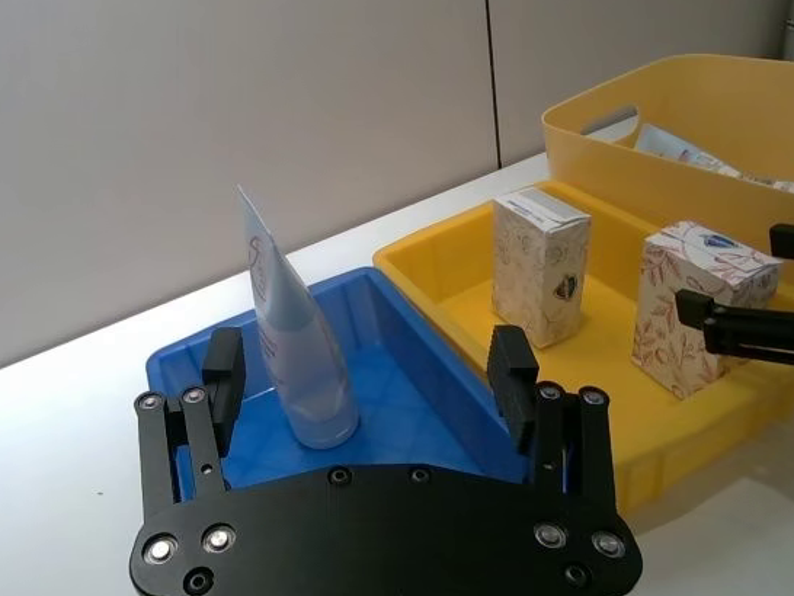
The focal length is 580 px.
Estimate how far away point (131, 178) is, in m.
0.490
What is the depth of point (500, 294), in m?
0.436
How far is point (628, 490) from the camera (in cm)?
28.3
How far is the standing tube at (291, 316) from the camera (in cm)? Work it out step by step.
Actual size ≈ 3.6 cm
Opposite edges: (259, 330), (318, 305)
Size in pixels = √((318 − 259)² + (330 − 305)²) = 64 px
Distance from the camera = focal length × actual size ÷ size in pixels = 580 × 3.6 ÷ 64 = 32.6 cm
